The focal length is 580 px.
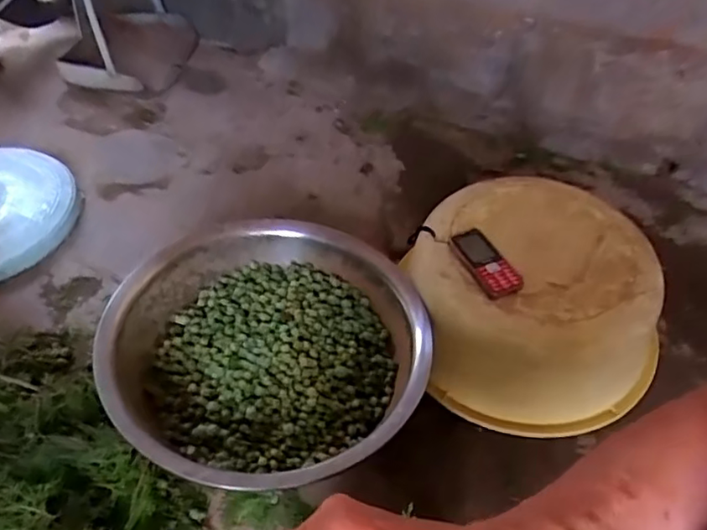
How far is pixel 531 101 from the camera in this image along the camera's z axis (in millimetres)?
1225

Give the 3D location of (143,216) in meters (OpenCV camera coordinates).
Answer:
(-0.456, -0.105, 1.260)

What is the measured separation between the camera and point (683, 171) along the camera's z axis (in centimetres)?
110.0

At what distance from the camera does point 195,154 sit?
132.1cm

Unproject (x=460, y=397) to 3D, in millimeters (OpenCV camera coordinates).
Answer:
(159, 196, 859)

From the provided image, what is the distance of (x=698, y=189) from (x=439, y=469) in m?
0.73

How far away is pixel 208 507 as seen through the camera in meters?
0.80

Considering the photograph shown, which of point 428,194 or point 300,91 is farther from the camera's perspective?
point 300,91

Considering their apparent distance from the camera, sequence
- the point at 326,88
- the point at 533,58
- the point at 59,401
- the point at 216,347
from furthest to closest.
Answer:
the point at 326,88 > the point at 533,58 > the point at 216,347 > the point at 59,401

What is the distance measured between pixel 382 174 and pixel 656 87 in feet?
1.78

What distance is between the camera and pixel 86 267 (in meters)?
1.11

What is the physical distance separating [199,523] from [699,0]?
3.702 feet

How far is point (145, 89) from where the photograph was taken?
150.0cm

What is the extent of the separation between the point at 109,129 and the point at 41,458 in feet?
3.20

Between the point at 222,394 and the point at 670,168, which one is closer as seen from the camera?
the point at 222,394

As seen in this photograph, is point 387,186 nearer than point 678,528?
No

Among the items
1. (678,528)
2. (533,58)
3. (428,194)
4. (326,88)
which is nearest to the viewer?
(678,528)

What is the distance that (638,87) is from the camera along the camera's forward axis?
3.494ft

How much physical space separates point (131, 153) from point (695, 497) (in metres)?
1.29

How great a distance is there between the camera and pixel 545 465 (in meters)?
0.83

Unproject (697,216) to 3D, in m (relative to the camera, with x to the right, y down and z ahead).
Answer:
(0.645, -0.090, 1.085)

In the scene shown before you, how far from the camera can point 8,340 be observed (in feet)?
3.25

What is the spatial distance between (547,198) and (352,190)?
46.7 cm
